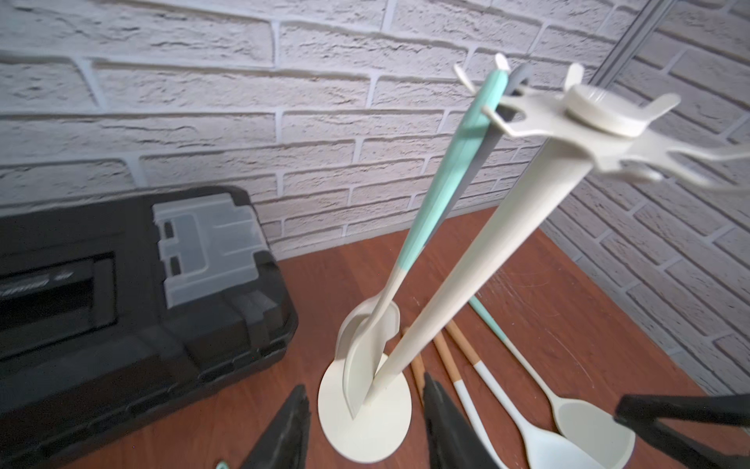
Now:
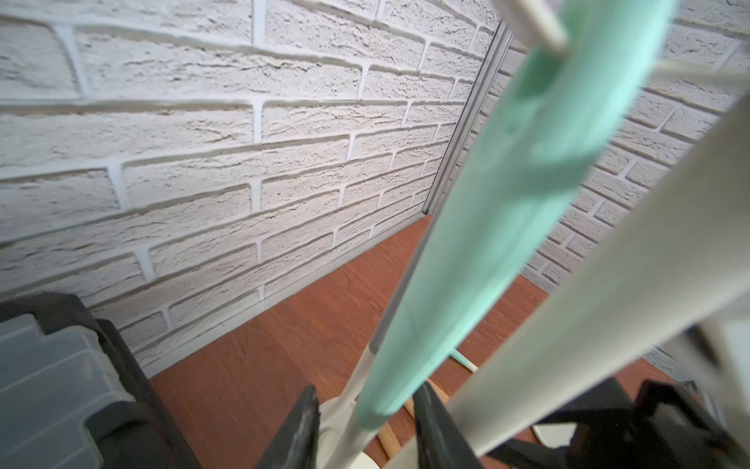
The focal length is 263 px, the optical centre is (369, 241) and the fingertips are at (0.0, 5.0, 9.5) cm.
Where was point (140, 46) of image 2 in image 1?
[310, 33]
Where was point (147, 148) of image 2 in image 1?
[299, 103]
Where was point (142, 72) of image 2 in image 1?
[308, 51]
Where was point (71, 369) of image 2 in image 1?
[246, 228]
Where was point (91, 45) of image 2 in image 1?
[285, 34]
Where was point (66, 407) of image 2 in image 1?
[244, 244]
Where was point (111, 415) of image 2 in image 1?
[264, 255]
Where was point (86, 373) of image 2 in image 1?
[252, 232]
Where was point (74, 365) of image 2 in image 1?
[247, 226]
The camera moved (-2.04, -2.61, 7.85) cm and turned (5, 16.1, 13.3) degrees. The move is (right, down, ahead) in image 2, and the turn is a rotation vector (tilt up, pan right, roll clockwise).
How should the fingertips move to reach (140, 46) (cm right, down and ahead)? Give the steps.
In image 1: (310, 33)
Lens distortion: small, but non-square pixels can throw off triangulation
Depth by eye ≈ 19.4 cm
Right of the camera ≈ -16.9 cm
Down from the camera ≈ -13.6 cm
From the fingertips = (right, down, depth) − fingertips = (-16.9, -13.6, 19.4) − (0.0, 5.0, 9.5) = (-16.9, -18.6, 9.9) cm
Between the fingers? no
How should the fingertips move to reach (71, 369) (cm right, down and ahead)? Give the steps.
In image 1: (246, 228)
Lens distortion: small, but non-square pixels can throw off triangulation
Depth by eye ≈ 17.3 cm
Right of the camera ≈ -19.7 cm
Down from the camera ≈ 7.9 cm
From the fingertips = (right, down, depth) − fingertips = (-19.7, 7.9, 17.3) − (0.0, 5.0, 9.5) = (-19.7, 2.9, 7.8) cm
Between the fingers? no
